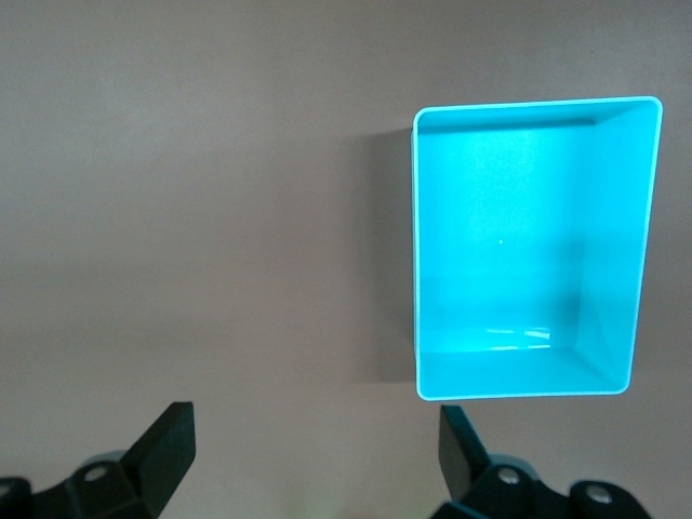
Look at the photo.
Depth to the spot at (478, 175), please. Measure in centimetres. 51.9
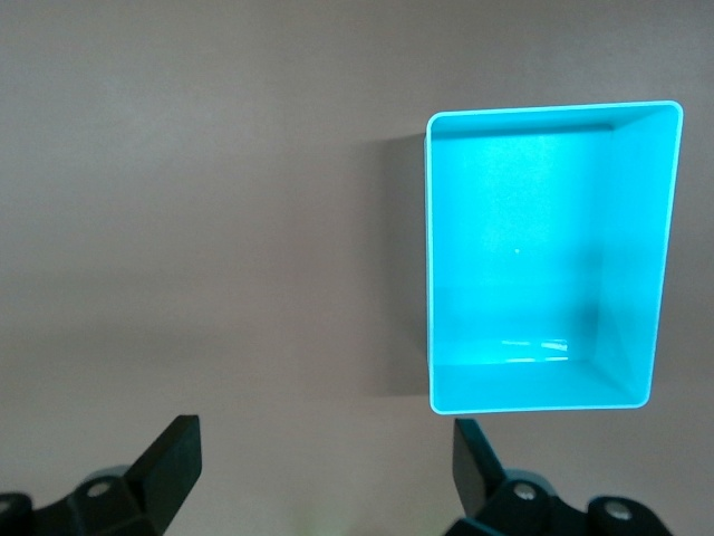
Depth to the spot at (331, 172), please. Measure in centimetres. 52.3
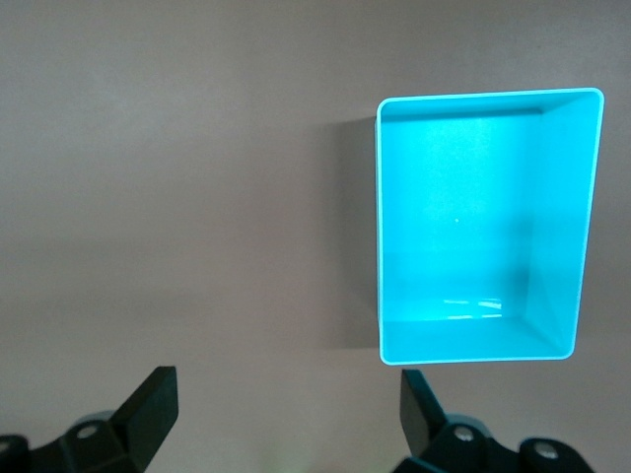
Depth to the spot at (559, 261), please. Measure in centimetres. 48.3
